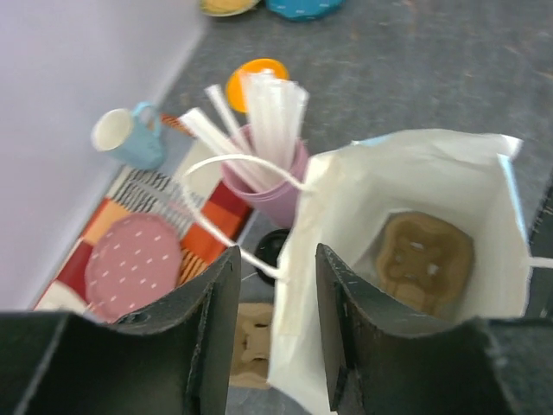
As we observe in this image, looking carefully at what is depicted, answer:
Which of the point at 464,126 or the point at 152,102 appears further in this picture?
the point at 152,102

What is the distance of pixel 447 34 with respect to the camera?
56.6cm

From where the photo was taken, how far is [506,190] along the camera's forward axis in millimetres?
225

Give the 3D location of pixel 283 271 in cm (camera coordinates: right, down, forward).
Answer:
(0.2, 4.7, 25.5)

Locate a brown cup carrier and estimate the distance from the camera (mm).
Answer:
(423,259), 430 mm

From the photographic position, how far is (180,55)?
29.56 inches

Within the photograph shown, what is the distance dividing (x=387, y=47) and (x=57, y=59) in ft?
1.861

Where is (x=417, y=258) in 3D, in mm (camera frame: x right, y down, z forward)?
(174, 63, 431)

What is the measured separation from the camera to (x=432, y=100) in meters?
0.536

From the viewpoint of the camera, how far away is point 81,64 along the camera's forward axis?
598 mm

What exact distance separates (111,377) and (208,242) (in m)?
0.537

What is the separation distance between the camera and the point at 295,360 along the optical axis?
26.8cm

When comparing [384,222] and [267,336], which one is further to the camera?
[267,336]

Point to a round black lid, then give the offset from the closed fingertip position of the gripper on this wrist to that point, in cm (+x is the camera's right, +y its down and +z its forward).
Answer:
(275, 247), offset (-0.8, 4.1, 37.5)

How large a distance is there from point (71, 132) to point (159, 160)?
6.57 inches

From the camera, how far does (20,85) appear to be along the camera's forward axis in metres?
0.535

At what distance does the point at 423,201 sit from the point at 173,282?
0.406m

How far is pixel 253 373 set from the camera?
43.3cm

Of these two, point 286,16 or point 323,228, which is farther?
point 286,16
